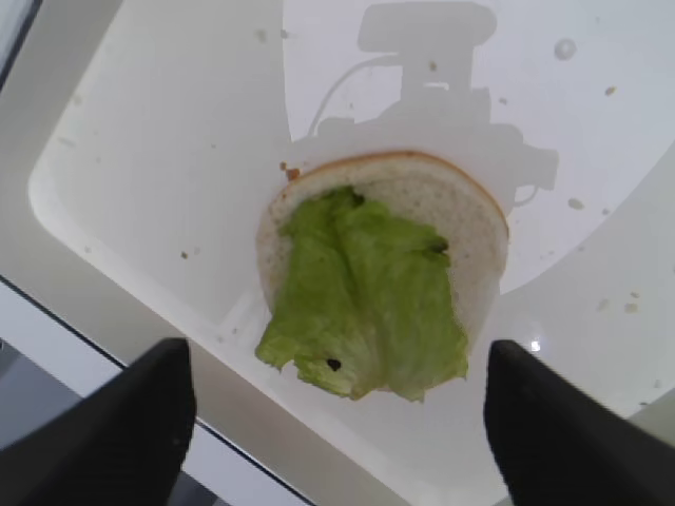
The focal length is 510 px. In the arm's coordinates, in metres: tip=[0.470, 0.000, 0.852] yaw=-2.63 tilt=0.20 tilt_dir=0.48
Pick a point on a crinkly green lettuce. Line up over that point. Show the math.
Crinkly green lettuce: at (365, 294)
Spot straight below the gripper: (369, 288)
Gap right in the picture ≈ -0.001 m
Gap up in the picture ≈ -0.003 m
Picture right, in the arm's axes = (cos(yaw), sin(yaw)) = (cos(-2.63), sin(-2.63)) = (-0.872, -0.490)
Picture up, in the arm's axes = (-sin(yaw), cos(yaw)) = (0.490, -0.872)
Move = gap right * picture right + gap up * picture up = -0.001 * (-0.872, -0.490) + (-0.003) * (0.490, -0.872) = (-0.001, 0.003) m
New position = tip + move = (0.470, 0.000) + (-0.001, 0.003) = (0.469, 0.003) m
Distance to move = sqrt((-0.001)^2 + 0.003^2) = 0.003 m
Lined up to begin with (within 0.02 m)? 0.003 < 0.02, so yes
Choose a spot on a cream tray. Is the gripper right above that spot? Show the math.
Cream tray: at (159, 157)
Spot straight below the gripper: (369, 288)
Gap right in the picture ≈ -0.082 m
Gap up in the picture ≈ 0.032 m
Picture right, in the arm's axes = (cos(yaw), sin(yaw)) = (cos(-2.63), sin(-2.63)) = (-0.872, -0.490)
Picture up, in the arm's axes = (-sin(yaw), cos(yaw)) = (0.490, -0.872)
Move = gap right * picture right + gap up * picture up = -0.082 * (-0.872, -0.490) + 0.032 * (0.490, -0.872) = (0.087, 0.012) m
New position = tip + move = (0.470, 0.000) + (0.087, 0.012) = (0.557, 0.012) m
Distance to move = sqrt(0.087^2 + 0.012^2) = 0.088 m
Lined up (within 0.02 m)? 0.088 >= 0.02, so no
